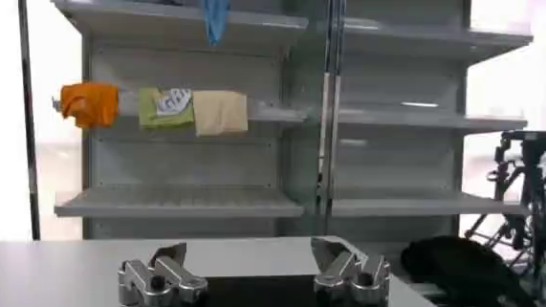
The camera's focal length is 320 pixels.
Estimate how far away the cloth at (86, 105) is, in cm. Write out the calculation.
True span ≈ 18.4 cm
Opposite edges: (61, 105), (118, 105)
Span in pixels = 118 - 61 = 57 px
Distance from the camera = focal length · true span / span in pixels = 320 · 18.4 / 57 = 103.3 cm
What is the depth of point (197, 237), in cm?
152.6
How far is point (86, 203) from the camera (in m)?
1.161
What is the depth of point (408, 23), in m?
1.625
